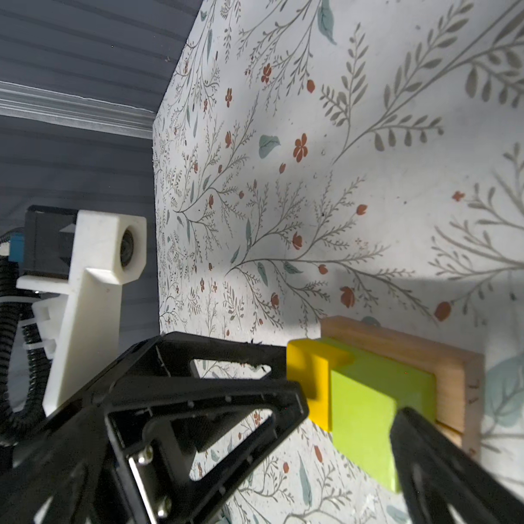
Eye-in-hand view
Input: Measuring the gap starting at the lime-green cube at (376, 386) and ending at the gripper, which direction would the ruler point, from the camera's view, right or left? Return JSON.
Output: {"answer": "left"}
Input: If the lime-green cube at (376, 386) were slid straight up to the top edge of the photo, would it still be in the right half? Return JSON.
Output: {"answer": "yes"}
